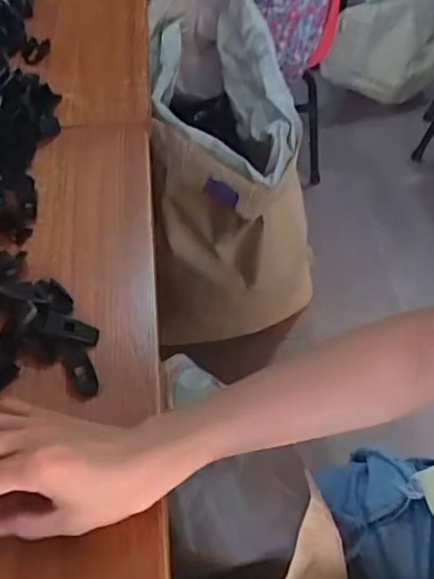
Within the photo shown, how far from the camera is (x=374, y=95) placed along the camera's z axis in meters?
1.733

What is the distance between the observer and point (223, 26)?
96.4cm

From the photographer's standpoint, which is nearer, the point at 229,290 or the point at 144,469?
the point at 144,469

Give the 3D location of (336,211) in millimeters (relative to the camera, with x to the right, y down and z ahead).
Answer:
(300, -196, 1533)

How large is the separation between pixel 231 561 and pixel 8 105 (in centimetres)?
49.6

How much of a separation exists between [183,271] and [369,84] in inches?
42.76

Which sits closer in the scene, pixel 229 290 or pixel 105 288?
pixel 105 288

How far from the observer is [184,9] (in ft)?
3.088

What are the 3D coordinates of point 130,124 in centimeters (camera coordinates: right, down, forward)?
(-9.5, -17.7, 63.7)

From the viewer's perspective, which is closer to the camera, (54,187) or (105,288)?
(105,288)

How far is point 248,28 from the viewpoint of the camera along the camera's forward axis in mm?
928

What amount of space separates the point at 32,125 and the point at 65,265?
0.192m

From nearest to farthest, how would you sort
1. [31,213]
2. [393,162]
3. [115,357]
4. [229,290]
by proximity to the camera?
1. [115,357]
2. [31,213]
3. [229,290]
4. [393,162]

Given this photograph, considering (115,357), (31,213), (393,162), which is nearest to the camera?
(115,357)

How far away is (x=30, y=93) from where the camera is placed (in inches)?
24.43

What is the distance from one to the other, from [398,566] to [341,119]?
1.471 metres

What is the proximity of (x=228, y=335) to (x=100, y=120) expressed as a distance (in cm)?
54.6

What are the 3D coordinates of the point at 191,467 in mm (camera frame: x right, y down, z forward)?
(-16, 110, 349)

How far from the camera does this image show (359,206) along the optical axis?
1.543 m

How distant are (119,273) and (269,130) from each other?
41.8cm

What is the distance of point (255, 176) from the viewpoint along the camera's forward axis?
2.409 feet

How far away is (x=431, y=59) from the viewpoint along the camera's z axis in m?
1.749

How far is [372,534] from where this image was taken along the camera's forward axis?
1.560 feet
